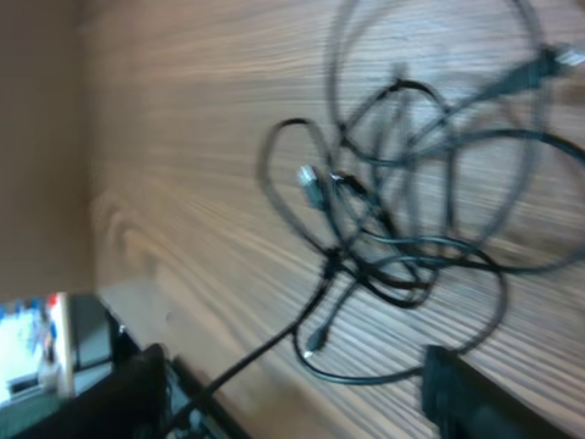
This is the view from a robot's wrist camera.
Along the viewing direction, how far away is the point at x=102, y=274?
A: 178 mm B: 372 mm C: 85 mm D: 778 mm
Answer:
D
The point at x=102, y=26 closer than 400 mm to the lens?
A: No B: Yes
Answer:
A
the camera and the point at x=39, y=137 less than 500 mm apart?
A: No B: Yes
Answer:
A
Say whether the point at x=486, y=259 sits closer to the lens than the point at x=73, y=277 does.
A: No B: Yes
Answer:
B
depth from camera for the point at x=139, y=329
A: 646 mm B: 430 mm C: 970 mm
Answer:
A
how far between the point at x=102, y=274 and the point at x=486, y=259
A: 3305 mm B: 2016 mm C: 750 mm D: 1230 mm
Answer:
C
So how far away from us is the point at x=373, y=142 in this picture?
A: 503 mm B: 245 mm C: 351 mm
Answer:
B
